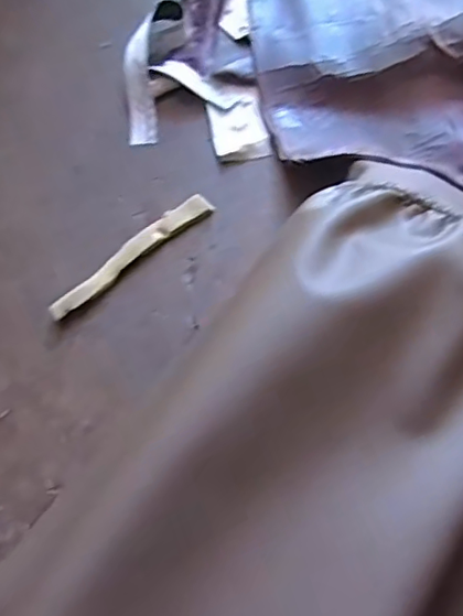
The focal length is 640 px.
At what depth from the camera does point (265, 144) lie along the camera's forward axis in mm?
669

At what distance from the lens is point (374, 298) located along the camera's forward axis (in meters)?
0.49

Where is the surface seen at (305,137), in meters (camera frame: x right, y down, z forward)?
(0.079, -0.176, 0.645)

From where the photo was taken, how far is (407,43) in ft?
2.04

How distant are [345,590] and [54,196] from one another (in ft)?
1.53

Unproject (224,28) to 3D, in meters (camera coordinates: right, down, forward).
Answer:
(-0.004, -0.322, 0.728)

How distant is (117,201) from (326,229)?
0.838ft

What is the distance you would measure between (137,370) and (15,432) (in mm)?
115

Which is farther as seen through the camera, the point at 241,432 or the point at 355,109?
the point at 355,109

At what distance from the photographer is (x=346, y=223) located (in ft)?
1.71

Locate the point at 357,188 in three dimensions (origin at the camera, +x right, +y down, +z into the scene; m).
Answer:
(0.112, -0.105, 0.543)

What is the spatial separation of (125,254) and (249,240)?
0.398ft

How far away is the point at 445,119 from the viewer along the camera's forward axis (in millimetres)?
619

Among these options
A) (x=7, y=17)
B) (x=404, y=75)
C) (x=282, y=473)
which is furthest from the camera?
(x=7, y=17)

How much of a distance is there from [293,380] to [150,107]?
361mm

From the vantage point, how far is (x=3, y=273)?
2.201 ft

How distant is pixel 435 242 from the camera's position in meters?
0.49

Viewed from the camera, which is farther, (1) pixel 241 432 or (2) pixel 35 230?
(2) pixel 35 230

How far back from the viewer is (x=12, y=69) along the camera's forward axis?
0.75 m

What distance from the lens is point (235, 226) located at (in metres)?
0.65

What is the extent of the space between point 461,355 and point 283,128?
31.8 centimetres

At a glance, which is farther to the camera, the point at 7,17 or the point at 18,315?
the point at 7,17

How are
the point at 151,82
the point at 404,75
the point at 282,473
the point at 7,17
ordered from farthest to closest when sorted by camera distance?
the point at 7,17 > the point at 151,82 > the point at 404,75 > the point at 282,473
